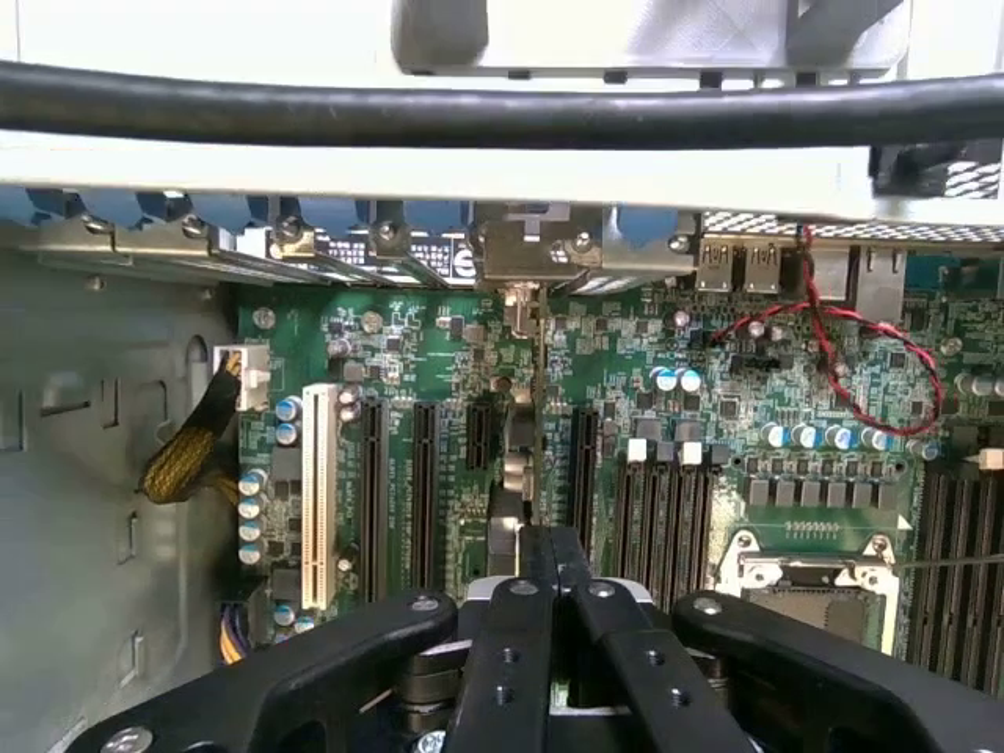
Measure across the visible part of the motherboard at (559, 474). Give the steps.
Actual size: about 28.7 cm
Edges: (243, 474), (992, 474)
Size in the image = 992 - 243 = 749 px
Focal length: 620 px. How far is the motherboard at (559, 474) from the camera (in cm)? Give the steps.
Depth = focal length * actual size / size in the image = 620 * 28.7 / 749 = 23.8 cm
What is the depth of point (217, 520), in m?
0.24
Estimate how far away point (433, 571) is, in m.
0.24
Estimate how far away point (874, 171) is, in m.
0.09
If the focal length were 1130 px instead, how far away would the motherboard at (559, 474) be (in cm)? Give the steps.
Depth = focal length * actual size / size in the image = 1130 * 28.7 / 749 = 43.3 cm
